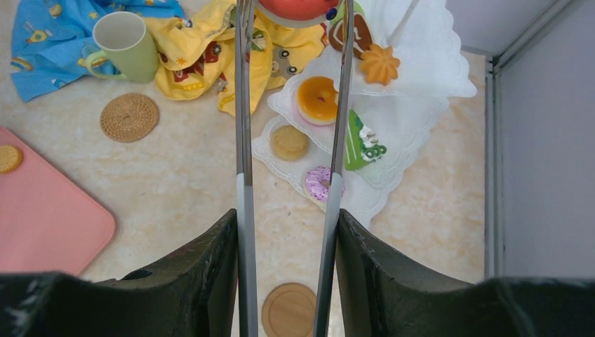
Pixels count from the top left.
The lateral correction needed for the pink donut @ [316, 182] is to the right.
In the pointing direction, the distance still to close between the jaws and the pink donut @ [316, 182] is 21.9cm.
